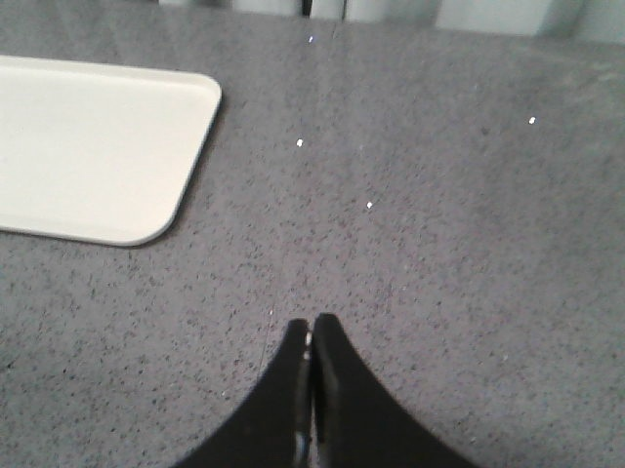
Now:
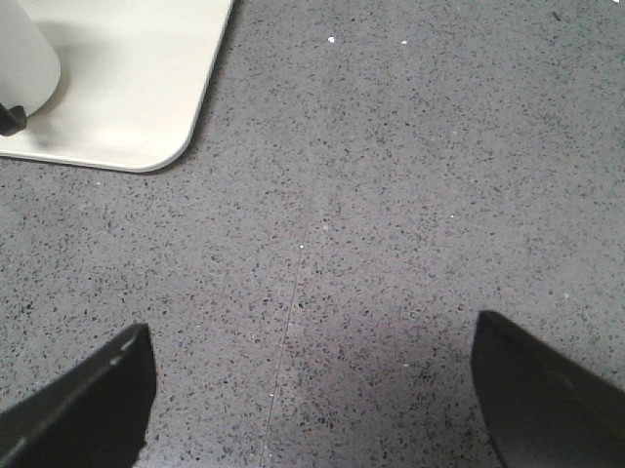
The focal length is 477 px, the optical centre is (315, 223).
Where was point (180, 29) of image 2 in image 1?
[170, 130]
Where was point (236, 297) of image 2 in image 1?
[209, 358]
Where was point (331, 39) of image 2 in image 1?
[299, 142]
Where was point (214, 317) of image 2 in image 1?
[187, 376]
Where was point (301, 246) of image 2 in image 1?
[270, 311]
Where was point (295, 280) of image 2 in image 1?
[264, 342]
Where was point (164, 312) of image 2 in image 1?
[138, 372]
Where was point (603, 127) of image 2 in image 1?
[526, 217]
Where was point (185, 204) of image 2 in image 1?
[165, 274]
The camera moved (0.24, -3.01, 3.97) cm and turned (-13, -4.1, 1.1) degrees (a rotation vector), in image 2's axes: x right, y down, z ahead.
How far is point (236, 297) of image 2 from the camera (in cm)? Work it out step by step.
In image 1: (209, 358)
Lens distortion: small
Without the rotation = (209, 358) rotated by (13, 4.1, -1.1) degrees = (249, 247)
Parallax in y = 247 - 297 = -50 px
Pixels from centre = 247 - 223 = 24 px
Depth = (focal length × move down - pixels from centre × move ahead) / parallax = (477 × (-3.01) - 24 × 3.97) / (-50) = (-1435.77 - 95.28) / (-50) = -1531.05 / (-50) = 30.6 cm
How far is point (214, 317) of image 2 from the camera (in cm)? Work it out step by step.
In image 1: (187, 376)
Lens distortion: small
Without the rotation = (187, 376) rotated by (13, 4.1, -1.1) degrees = (230, 263)
Parallax in y = 263 - 317 = -54 px
Pixels from centre = 263 - 223 = 40 px
Depth = (focal length × move down - pixels from centre × move ahead) / parallax = (477 × (-3.01) - 40 × 3.97) / (-54) = (-1435.77 - 158.8) / (-54) = -1594.57 / (-54) = 29.5 cm
